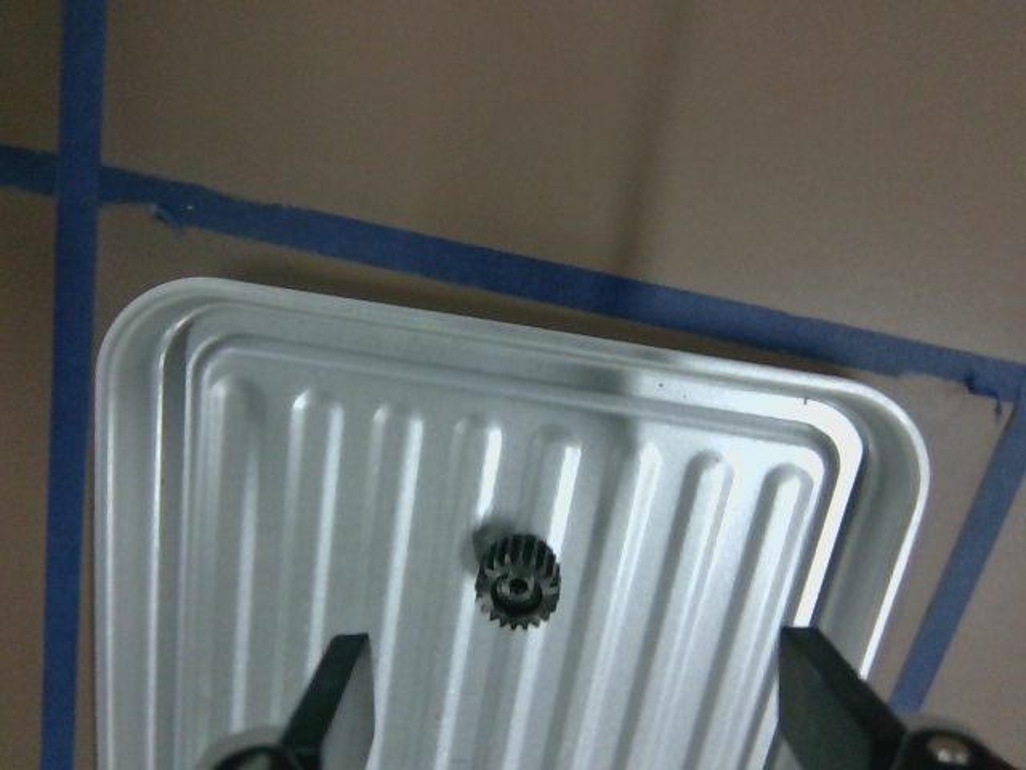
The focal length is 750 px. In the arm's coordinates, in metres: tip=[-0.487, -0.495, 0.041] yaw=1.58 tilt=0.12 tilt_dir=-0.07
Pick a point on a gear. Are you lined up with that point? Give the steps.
Gear: pixel (518, 576)
Going straight down, the gripper lands at: (563, 579)
Gap right in the picture ≈ -0.012 m
Gap up in the picture ≈ 0.001 m
Picture right, in the arm's axes = (cos(yaw), sin(yaw)) = (cos(1.58), sin(1.58)) = (-0.009, 1.000)
Picture up, in the arm's axes = (-sin(yaw), cos(yaw)) = (-1.000, -0.009)
Move = gap right × picture right + gap up × picture up = -0.012 × (-0.009, 1.000) + 0.001 × (-1.000, -0.009) = (-0.001, -0.012) m
New position = tip + move = (-0.487, -0.495) + (-0.001, -0.012) = (-0.488, -0.507) m
Length of the move = √((-0.001)² + (-0.012)²) = 0.012 m
Lined up (within 0.02 m)? 0.012 < 0.02, so yes
